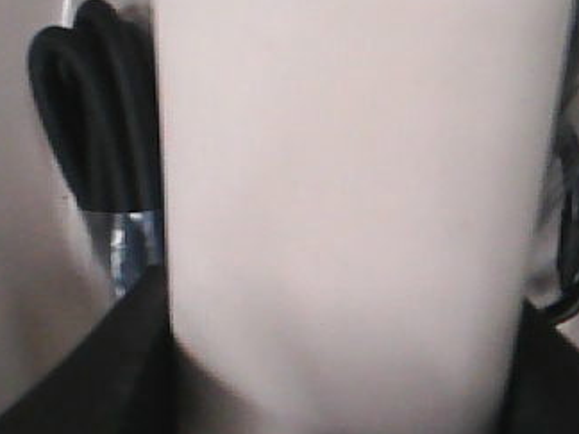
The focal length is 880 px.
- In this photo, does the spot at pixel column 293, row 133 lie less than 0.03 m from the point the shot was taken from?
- no
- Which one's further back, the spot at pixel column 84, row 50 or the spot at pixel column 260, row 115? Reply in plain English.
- Comparing how far the spot at pixel column 84, row 50 and the spot at pixel column 260, row 115 are from the camera, the farther is the spot at pixel column 84, row 50.
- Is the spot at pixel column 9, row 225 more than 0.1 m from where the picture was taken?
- yes
